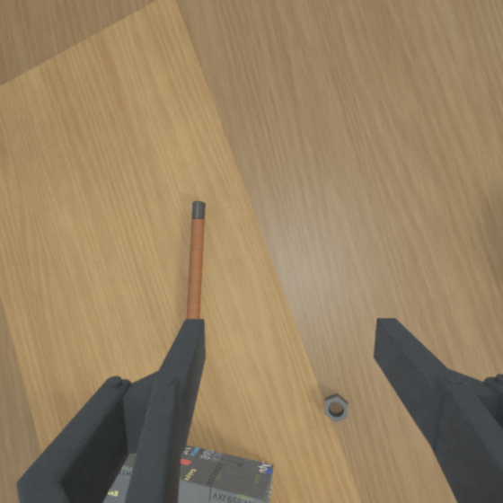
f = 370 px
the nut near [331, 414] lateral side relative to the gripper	right
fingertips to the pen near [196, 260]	150 millimetres
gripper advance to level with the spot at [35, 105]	225 millimetres
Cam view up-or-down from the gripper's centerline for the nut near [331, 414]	down
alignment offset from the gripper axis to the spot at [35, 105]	left by 217 millimetres; up by 124 millimetres
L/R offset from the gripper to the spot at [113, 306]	left by 133 millimetres
